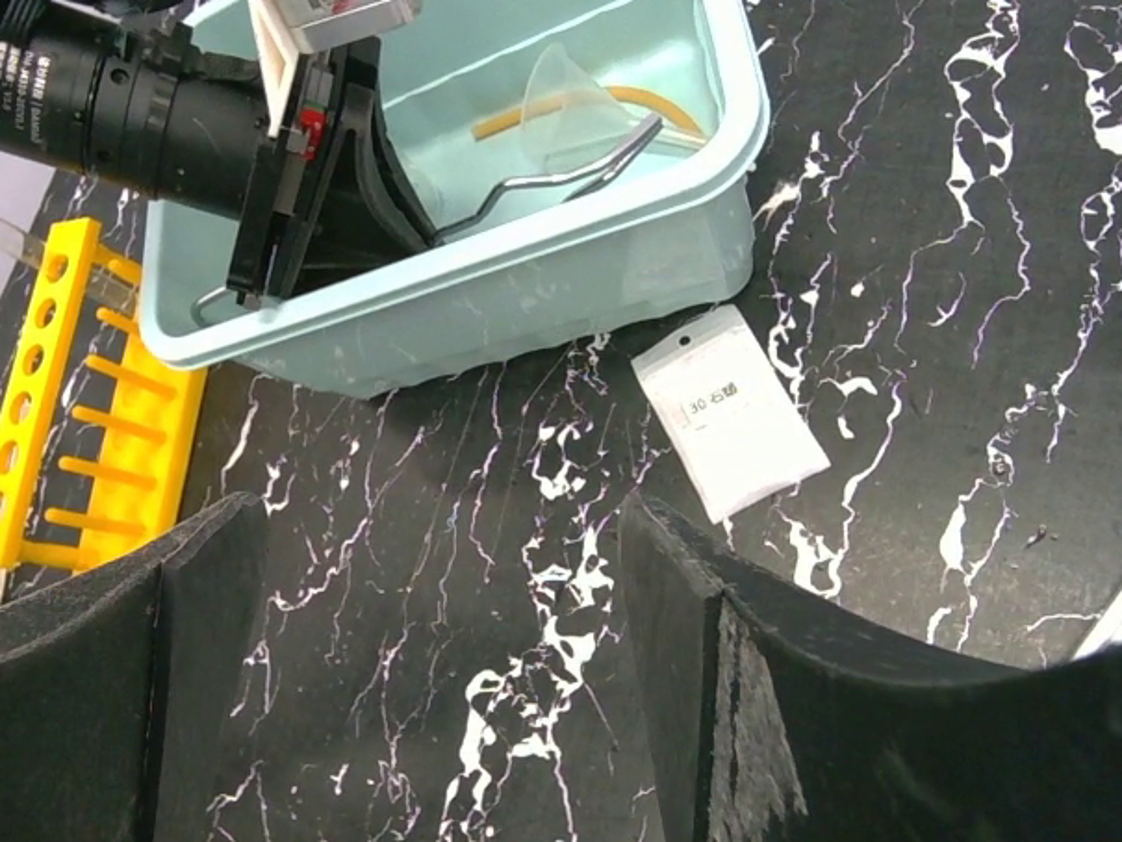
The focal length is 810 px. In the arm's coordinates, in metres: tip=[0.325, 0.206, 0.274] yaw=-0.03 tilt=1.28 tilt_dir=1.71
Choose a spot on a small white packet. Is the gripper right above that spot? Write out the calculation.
Small white packet: pixel (748, 449)
Where the gripper would land: (727, 633)
Offset right in the image ≈ 0.021 m
Offset up in the image ≈ 0.083 m
Image right, in the arm's axes = (cos(yaw), sin(yaw)) = (cos(-0.03), sin(-0.03)) = (1.000, -0.030)
Image up, in the arm's axes = (-sin(yaw), cos(yaw)) = (0.030, 1.000)
Move = offset right × image right + offset up × image up = 0.021 × (1.000, -0.030) + 0.083 × (0.030, 1.000) = (0.023, 0.082) m
Target = tip + move = (0.325, 0.206) + (0.023, 0.082) = (0.348, 0.288) m
Length of the move = √(0.023² + 0.082²) = 0.085 m
Lined up (within 0.02 m)? 0.085 ≥ 0.02, so no
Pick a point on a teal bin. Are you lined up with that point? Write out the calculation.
Teal bin: pixel (568, 269)
Where the gripper would land: (727, 633)
Offset right in the image ≈ -0.027 m
Offset up in the image ≈ 0.139 m
Image right, in the arm's axes = (cos(yaw), sin(yaw)) = (cos(-0.03), sin(-0.03)) = (1.000, -0.030)
Image up, in the arm's axes = (-sin(yaw), cos(yaw)) = (0.030, 1.000)
Move = offset right × image right + offset up × image up = -0.027 × (1.000, -0.030) + 0.139 × (0.030, 1.000) = (-0.023, 0.140) m
Target = tip + move = (0.325, 0.206) + (-0.023, 0.140) = (0.302, 0.346) m
Length of the move = √((-0.023)² + 0.140²) = 0.142 m
Lined up (within 0.02 m)? 0.142 ≥ 0.02, so no
